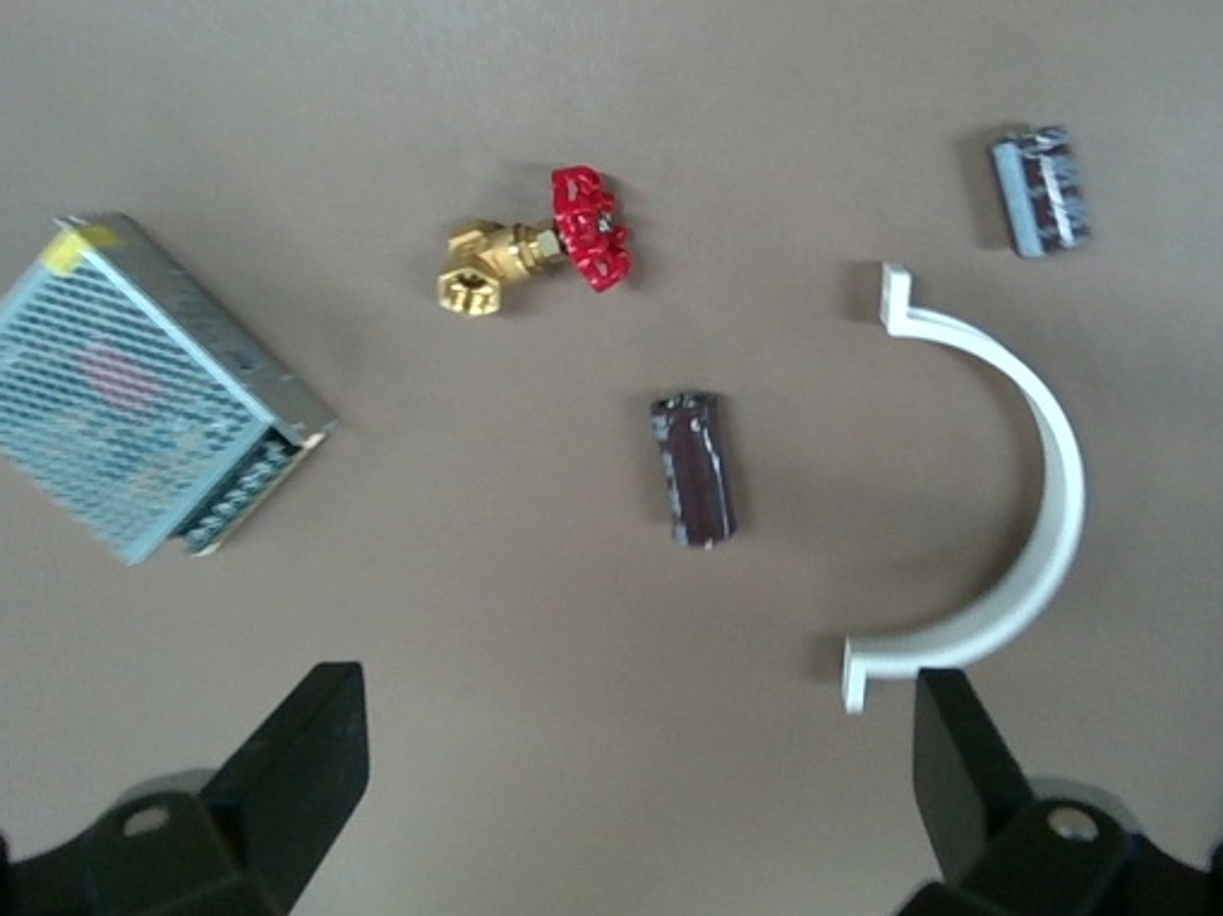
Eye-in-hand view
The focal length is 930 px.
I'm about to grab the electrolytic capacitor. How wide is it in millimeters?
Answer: 26
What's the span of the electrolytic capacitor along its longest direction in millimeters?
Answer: 69
